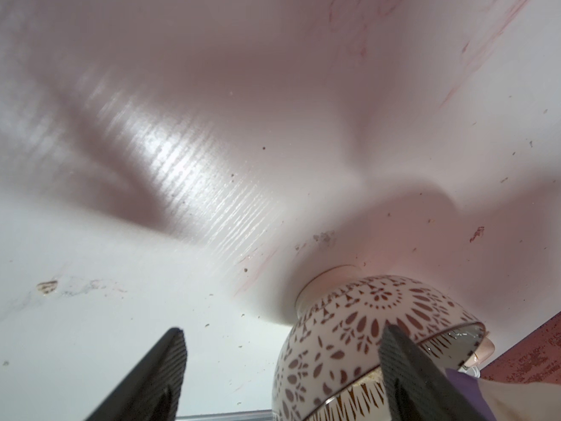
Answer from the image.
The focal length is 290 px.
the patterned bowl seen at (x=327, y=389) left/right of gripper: right
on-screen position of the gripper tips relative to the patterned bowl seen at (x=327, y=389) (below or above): above
